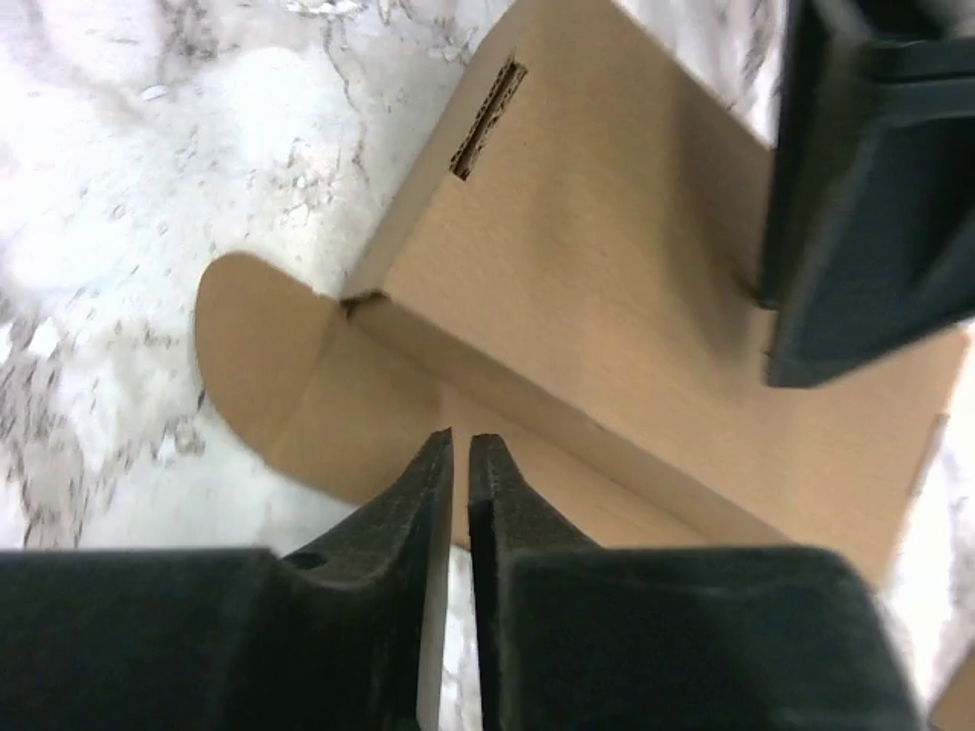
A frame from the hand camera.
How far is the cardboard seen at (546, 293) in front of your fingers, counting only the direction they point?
1.8 cm
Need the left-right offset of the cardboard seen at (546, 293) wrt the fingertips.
2.0 cm to the right
